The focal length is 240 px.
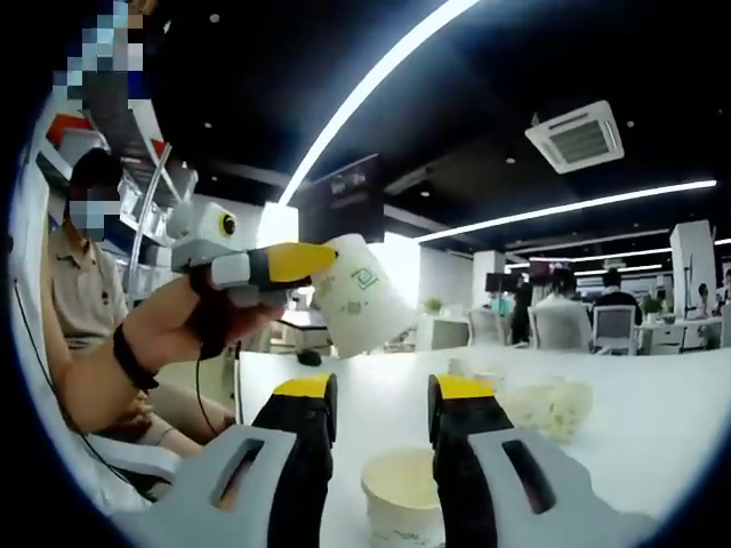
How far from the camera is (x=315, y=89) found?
198.0 cm

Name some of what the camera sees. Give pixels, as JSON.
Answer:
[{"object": "person", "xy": [86, 287]}, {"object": "white table", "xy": [640, 457]}]

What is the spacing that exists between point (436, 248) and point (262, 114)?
4691mm

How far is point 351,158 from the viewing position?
3256mm

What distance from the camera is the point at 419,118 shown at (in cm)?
230.9

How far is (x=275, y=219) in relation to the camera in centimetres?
470.2

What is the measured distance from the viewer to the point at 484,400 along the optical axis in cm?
7.8

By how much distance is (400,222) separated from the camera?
202.57 inches

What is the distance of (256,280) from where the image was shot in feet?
0.539

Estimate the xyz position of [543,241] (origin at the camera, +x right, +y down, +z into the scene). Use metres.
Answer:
(3.735, -0.585, 4.541)

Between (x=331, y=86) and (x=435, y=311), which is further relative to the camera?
(x=435, y=311)

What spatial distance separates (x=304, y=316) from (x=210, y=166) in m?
3.859

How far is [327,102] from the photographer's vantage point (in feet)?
7.124

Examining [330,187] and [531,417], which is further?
[330,187]

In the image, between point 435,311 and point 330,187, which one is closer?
point 330,187

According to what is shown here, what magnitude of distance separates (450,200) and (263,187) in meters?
3.549

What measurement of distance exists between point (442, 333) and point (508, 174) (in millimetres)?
2586

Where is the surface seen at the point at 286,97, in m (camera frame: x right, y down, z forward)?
(-1.019, -1.889, 2.069)
